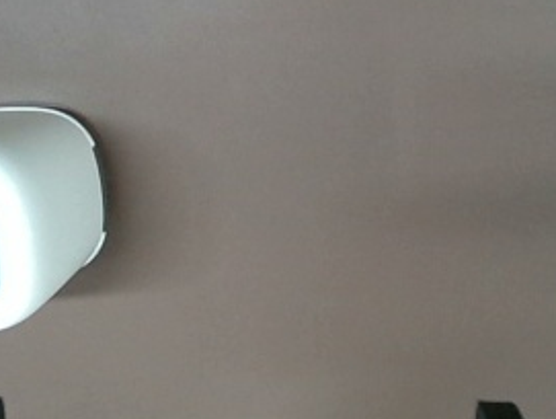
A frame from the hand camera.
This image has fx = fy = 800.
Q1. Tell me if the spot at (173, 204) is nearer to the camera than 32 centimetres. Return a boolean.
A1. False

Q2. Tell me if the spot at (150, 229) is nearer to the camera than 100 centimetres. Return a boolean.
A2. True

Q3. Tell me if the spot at (534, 305) is nearer to the camera than 200 centimetres. Return a boolean.
A3. True

Q4. Tell me if the spot at (95, 72) is nearer to the camera than 130 centimetres. Return a boolean.
A4. True

Q5. Tell me if the spot at (204, 7) is nearer to the camera than 27 centimetres. Return a boolean.
A5. False

Q6. Tell me if the spot at (257, 87) is nearer to the camera than 30 centimetres. Return a boolean.
A6. False

Q7. Let me know whether the spot at (222, 120) is farther from the camera than 90 centimetres. Return a boolean.
A7. False

